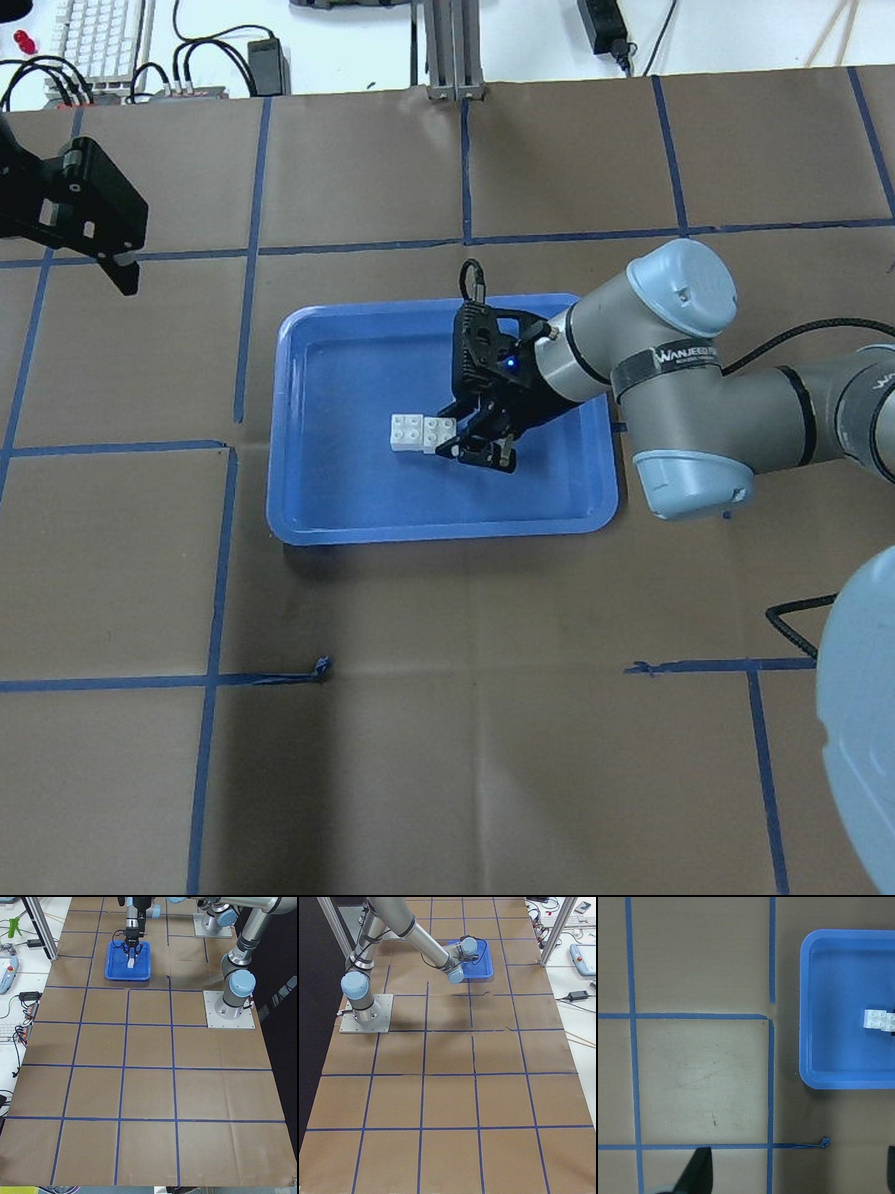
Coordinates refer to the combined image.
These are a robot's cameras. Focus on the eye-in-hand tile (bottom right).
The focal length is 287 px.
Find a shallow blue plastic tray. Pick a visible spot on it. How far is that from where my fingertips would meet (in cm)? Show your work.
Where the fingertips would meet: at (801, 1149), depth ≈ 16.0 cm
Shallow blue plastic tray: at (839, 989), depth ≈ 50.6 cm
Ahead = object depth - fingertip depth = 50.6 - 16.0 = 34.6 cm
Right of the fingertips ≈ 9.4 cm
Down from the fingertips ≈ -15.8 cm
Straight-line distance = √(ahead² + right² + down²) = √(34.6² + 9.4² + (-15.8)²) = 39.2 cm
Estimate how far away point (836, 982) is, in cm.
50.4
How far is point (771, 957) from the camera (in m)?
0.495
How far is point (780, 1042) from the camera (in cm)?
51.3
